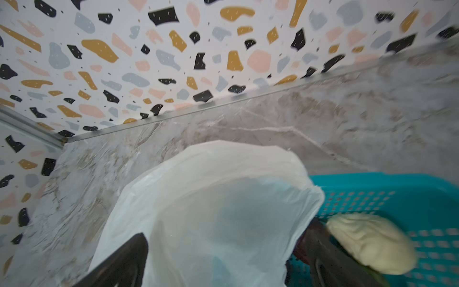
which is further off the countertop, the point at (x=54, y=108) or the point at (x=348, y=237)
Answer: The point at (x=54, y=108)
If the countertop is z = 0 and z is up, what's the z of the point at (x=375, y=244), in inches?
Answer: 3 in
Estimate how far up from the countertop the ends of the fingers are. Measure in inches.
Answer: 8 in
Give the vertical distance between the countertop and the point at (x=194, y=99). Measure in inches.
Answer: 0 in
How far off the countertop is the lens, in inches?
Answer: 12 in
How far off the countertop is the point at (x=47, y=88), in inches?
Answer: 6 in
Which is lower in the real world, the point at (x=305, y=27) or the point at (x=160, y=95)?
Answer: The point at (x=160, y=95)
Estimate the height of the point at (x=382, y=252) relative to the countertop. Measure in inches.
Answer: 3 in
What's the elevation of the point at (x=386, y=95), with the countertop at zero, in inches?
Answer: 0 in
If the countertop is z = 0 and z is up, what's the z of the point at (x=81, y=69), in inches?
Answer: 6 in
